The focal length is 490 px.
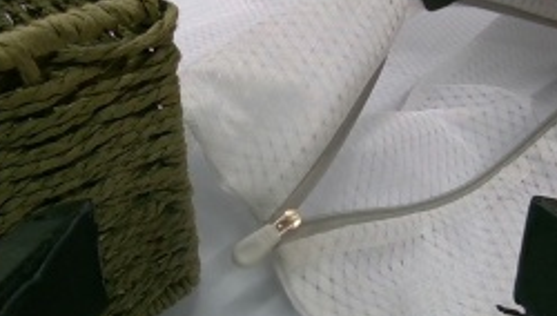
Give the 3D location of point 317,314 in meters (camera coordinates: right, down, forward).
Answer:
(0.015, 0.062, 0.187)

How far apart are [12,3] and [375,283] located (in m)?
0.18

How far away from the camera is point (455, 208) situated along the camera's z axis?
9.23 inches

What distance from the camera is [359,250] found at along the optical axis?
0.21 metres

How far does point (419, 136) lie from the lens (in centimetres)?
26.7

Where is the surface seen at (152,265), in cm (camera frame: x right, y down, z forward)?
(-4.3, 3.7, 16.1)

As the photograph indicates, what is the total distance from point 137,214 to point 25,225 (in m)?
0.06

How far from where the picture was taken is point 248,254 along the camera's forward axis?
0.20 m

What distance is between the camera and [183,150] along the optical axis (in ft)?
0.45

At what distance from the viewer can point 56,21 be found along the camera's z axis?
9.4 cm

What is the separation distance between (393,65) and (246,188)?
0.579 ft

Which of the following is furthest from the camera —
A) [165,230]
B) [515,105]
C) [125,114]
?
[515,105]

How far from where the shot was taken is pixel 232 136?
8.01 inches

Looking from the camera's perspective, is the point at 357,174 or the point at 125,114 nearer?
the point at 125,114

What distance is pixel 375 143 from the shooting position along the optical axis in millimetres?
259

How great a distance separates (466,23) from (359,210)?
0.750 feet

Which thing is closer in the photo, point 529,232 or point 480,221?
point 529,232

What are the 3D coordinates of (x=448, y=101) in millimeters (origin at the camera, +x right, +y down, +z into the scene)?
(102, -34, 297)

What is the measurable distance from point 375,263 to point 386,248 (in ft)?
0.03

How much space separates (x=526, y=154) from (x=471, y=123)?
0.119 feet

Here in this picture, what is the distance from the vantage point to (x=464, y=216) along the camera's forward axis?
0.23 metres

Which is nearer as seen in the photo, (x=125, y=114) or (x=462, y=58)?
(x=125, y=114)

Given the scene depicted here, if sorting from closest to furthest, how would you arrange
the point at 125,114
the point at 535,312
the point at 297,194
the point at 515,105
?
the point at 535,312, the point at 125,114, the point at 297,194, the point at 515,105
